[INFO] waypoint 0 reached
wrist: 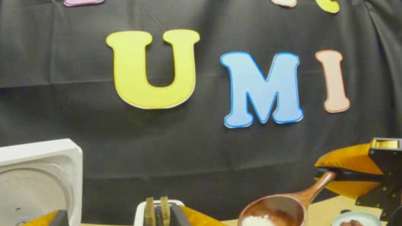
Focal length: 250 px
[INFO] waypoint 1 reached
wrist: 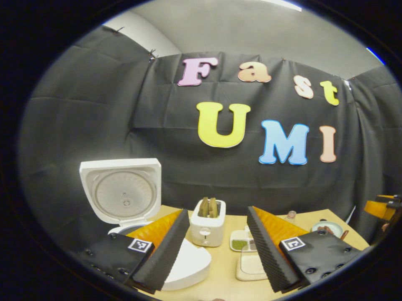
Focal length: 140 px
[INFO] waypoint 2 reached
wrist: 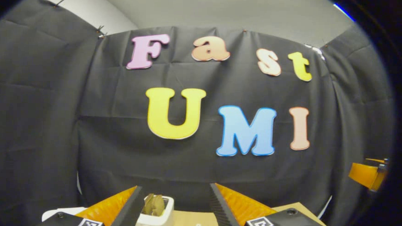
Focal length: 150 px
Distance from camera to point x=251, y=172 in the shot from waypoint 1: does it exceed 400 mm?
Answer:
Yep
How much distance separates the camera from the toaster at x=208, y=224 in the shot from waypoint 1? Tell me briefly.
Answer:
Somewhere near 433 mm.
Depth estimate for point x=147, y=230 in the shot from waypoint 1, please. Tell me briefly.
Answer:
Roughly 92 mm from the viewpoint.
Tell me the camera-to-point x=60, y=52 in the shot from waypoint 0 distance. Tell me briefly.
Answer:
Around 764 mm.
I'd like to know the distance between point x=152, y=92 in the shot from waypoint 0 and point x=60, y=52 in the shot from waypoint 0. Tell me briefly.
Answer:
Looks like 398 mm.
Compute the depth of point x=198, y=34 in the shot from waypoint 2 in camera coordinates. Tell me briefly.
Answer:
Maybe 948 mm.
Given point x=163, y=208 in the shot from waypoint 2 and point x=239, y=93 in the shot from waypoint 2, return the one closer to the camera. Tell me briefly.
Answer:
It's point x=163, y=208 in the shot from waypoint 2.
